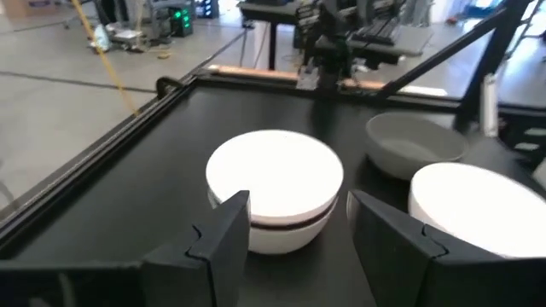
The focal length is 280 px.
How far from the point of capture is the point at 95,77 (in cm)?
314.5

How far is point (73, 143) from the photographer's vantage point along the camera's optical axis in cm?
203.7

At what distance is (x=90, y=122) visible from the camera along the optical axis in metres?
2.31

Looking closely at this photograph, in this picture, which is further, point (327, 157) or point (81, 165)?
point (81, 165)

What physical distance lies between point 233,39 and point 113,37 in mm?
1860

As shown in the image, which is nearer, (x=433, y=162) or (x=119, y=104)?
(x=433, y=162)

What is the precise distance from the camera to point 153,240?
0.34 metres

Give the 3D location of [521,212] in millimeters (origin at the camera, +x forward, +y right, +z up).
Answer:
(347, 313, -72)

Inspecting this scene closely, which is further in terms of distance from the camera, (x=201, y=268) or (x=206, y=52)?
(x=206, y=52)

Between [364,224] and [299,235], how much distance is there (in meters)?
0.22

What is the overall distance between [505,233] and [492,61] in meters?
0.47

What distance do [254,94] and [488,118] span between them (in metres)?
0.56

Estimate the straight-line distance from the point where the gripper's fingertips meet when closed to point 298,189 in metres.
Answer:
0.20

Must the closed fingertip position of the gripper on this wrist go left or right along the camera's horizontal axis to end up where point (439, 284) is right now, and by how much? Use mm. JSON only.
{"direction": "right", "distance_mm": 24}

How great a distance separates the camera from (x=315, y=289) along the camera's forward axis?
30.0cm

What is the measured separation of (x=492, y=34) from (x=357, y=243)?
742 mm

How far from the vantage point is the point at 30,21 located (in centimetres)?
490.4

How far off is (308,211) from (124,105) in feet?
9.18

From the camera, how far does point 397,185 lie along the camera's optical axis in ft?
1.48

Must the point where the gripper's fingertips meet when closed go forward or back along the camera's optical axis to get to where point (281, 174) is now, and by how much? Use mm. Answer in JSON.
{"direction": "forward", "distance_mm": 215}

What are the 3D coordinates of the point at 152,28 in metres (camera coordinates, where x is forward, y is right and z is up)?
(4.569, -2.052, 2.131)

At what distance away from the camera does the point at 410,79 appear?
683 mm

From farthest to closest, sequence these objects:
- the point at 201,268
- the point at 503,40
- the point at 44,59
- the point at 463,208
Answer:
the point at 44,59
the point at 503,40
the point at 463,208
the point at 201,268

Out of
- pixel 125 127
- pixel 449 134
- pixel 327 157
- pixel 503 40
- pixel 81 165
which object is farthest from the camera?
pixel 503 40

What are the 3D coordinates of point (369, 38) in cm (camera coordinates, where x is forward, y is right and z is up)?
(100.8, 34.7, 43.1)

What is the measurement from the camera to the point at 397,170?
0.43 meters

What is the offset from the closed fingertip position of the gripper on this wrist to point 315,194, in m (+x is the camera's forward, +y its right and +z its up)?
(0.187, 0.033, -0.022)
